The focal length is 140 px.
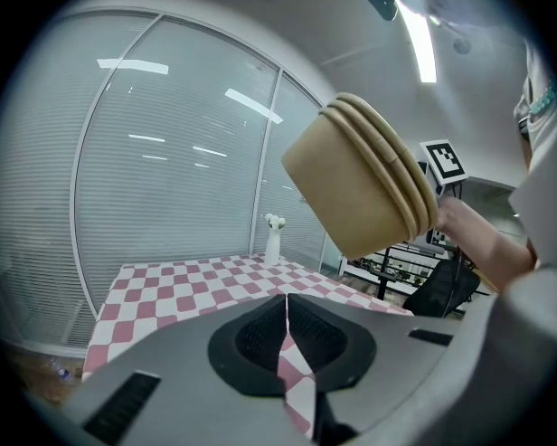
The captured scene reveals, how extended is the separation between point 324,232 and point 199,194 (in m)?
1.445

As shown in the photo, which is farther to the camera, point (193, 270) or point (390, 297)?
point (390, 297)

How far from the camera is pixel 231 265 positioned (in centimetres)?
73.8

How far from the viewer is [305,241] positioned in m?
1.437

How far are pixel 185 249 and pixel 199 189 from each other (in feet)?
1.159

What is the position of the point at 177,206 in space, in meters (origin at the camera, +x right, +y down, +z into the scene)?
(-0.546, -0.089, 0.643)

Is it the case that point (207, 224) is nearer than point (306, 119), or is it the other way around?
point (207, 224)

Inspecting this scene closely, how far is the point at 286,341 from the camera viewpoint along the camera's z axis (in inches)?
12.21

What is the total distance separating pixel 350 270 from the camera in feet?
8.168

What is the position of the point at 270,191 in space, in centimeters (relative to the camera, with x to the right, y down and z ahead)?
(-6.0, -24.4, 103.2)

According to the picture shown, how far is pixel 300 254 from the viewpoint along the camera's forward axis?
143.2 cm

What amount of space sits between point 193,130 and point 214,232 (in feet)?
1.997

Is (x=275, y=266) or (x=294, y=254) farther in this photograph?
(x=294, y=254)

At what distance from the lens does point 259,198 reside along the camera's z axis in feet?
3.209

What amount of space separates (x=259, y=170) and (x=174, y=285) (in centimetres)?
83.3

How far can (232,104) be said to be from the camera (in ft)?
2.297

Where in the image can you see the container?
(358,182)

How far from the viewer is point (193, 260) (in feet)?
2.294
